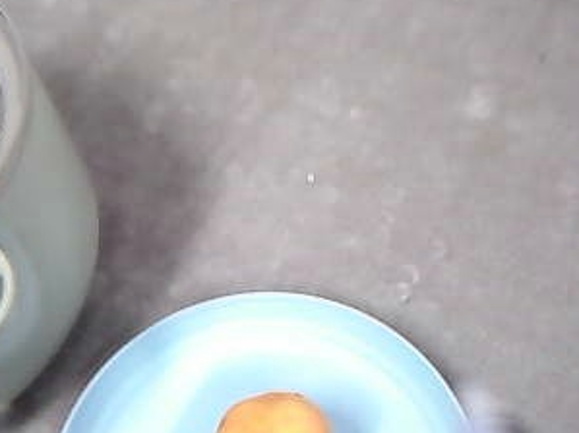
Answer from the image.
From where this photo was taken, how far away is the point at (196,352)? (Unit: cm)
44.9
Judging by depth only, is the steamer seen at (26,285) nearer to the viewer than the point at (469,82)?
Yes.
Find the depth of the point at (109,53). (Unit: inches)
23.5
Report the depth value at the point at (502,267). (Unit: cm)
47.6
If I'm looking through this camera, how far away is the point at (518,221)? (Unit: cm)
49.2
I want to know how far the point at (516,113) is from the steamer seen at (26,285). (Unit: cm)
30.8
